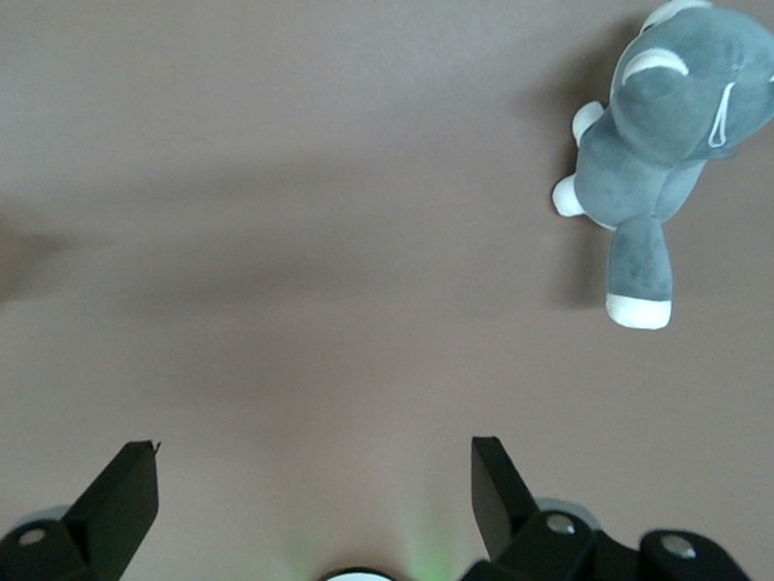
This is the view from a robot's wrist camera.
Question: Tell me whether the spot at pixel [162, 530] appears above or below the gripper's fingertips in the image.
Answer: In the image, the spot at pixel [162, 530] is below the gripper's fingertips.

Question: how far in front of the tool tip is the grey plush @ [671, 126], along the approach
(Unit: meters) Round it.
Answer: Depth-wise, along the approach, the grey plush @ [671, 126] lies in front of the fingers by 0.24 m.

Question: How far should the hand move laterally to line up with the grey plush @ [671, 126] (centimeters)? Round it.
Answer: Seen from the wrist camera, the grey plush @ [671, 126] is offset from the fingertips by 25 cm right.

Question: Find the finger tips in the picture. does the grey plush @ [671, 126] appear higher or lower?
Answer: In the picture, the grey plush @ [671, 126] appears higher than the finger tips.

